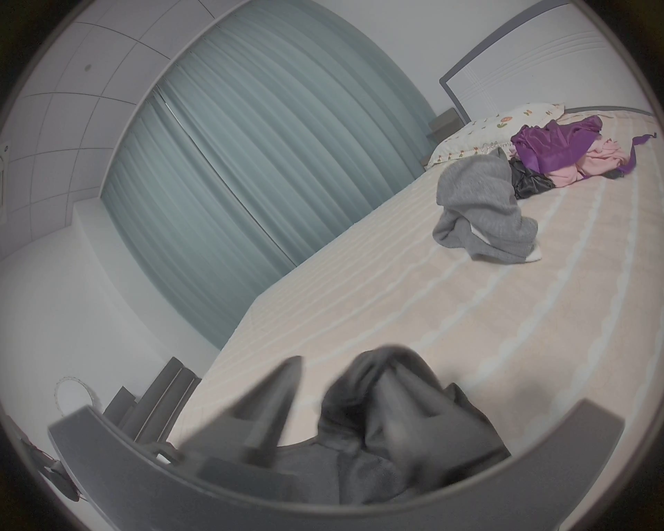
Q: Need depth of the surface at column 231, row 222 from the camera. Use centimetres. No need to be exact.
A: About 137 centimetres.
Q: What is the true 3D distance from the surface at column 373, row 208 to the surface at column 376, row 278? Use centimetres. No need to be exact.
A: About 106 centimetres.
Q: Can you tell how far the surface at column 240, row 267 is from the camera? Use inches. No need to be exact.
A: About 60 inches.
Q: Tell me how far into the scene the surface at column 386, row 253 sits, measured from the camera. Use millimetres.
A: About 461 millimetres.
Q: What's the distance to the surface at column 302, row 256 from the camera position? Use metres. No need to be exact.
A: About 1.48 metres.
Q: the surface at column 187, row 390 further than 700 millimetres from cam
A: Yep.
